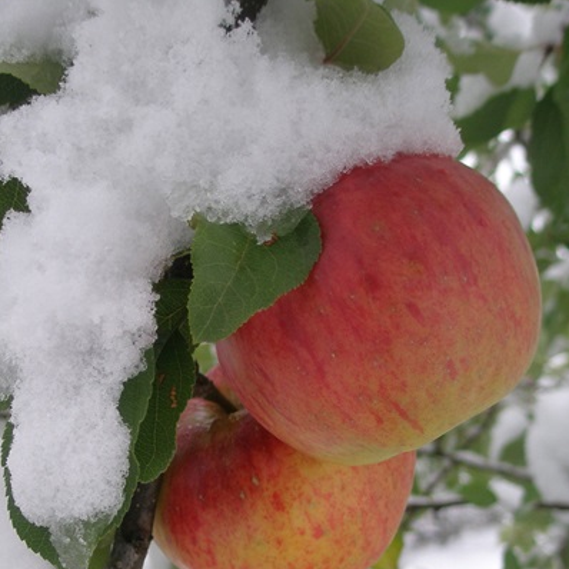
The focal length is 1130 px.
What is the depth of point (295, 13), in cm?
29.7
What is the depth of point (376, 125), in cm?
27.1
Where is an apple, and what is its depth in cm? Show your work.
Position in the image: (393, 315)
Endpoints: (279, 438), (502, 195)
Apparent size = sqrt((502 - 279)^2 + (438 - 195)^2) = 330 px
Physical size: about 7.6 cm
Distance from the camera = focal length * physical size / apparent size = 1130 * 7.6 / 330 = 26.0 cm
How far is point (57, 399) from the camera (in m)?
0.25
